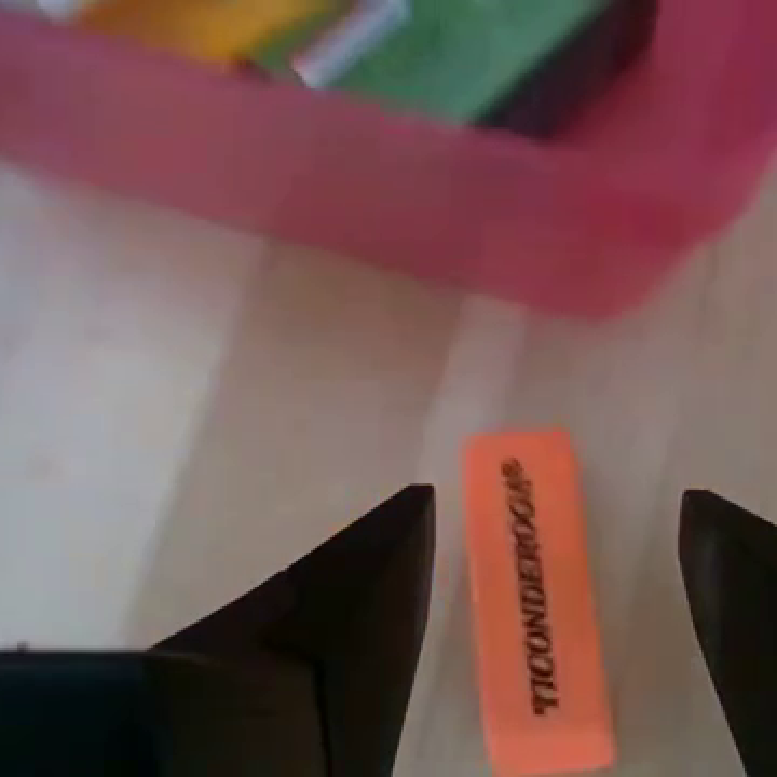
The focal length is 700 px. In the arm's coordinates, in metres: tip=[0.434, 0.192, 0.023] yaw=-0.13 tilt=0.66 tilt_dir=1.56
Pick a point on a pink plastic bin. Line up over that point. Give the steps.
Pink plastic bin: pixel (506, 212)
Spot straight below the gripper: (555, 530)
Offset right in the image ~ -0.005 m
Offset up in the image ~ 0.041 m
Image right, in the arm's axes = (cos(yaw), sin(yaw)) = (cos(-0.13), sin(-0.13)) = (0.992, -0.130)
Image up, in the arm's axes = (-sin(yaw), cos(yaw)) = (0.130, 0.992)
Move = offset right * image right + offset up * image up = -0.005 * (0.992, -0.130) + 0.041 * (0.130, 0.992) = (0.000, 0.041) m
New position = tip + move = (0.434, 0.192) + (0.000, 0.041) = (0.434, 0.233) m
Distance to move = sqrt(0.000**2 + 0.041**2) = 0.041 m
Lined up before moving (within 0.02 m)? 0.041 >= 0.02, so no
